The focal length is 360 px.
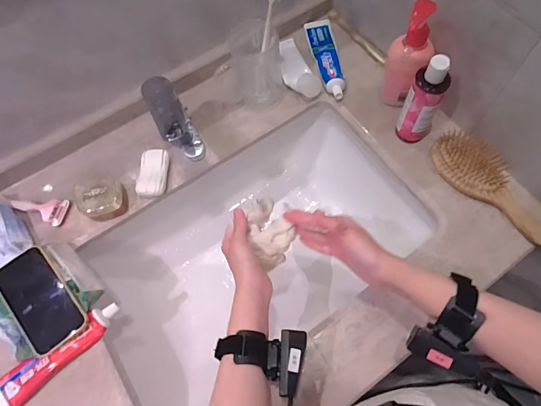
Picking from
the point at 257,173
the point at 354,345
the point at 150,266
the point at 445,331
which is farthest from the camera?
the point at 257,173

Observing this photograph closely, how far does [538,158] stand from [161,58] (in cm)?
61.6

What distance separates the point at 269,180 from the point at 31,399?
0.522 meters

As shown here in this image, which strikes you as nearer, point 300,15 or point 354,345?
point 354,345

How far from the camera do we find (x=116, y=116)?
2.229 ft

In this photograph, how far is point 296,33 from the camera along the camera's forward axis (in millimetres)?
733

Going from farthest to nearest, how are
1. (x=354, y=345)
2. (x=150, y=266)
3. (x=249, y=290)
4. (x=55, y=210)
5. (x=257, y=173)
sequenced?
(x=257, y=173) → (x=150, y=266) → (x=55, y=210) → (x=354, y=345) → (x=249, y=290)

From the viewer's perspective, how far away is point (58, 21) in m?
0.522

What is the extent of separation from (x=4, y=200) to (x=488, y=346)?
709 mm

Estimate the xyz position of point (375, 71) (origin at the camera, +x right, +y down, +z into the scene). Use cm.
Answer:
(20.2, -25.3, 68.0)

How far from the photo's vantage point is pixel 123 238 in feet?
2.165

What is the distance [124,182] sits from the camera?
630 mm

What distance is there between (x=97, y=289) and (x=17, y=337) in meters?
0.106

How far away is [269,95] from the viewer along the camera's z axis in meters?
0.646

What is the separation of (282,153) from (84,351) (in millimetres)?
492

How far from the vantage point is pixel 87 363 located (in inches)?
20.38

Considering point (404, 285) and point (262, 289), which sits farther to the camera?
point (262, 289)

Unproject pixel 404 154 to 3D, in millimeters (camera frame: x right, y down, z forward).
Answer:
(228, -82, 593)

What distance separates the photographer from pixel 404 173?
0.572 m

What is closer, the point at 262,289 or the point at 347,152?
the point at 262,289

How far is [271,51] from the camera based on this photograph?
1.941 feet

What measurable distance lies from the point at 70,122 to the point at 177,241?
0.899ft

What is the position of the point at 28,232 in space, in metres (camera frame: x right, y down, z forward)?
(-0.376, 0.046, 0.598)
